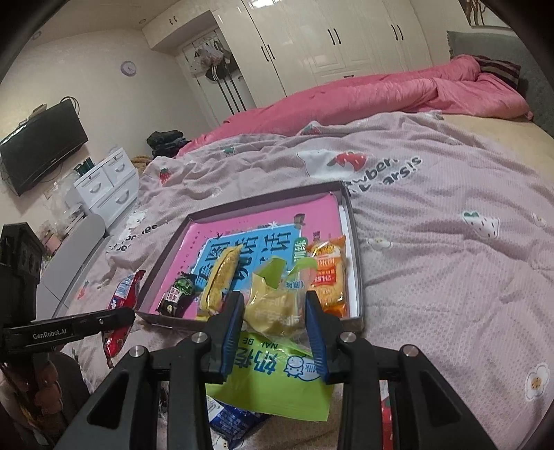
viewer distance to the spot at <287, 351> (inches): 3.8
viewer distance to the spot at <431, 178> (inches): 9.6
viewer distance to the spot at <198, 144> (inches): 35.0
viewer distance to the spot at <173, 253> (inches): 13.9
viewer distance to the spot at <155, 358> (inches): 2.6
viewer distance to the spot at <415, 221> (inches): 8.7
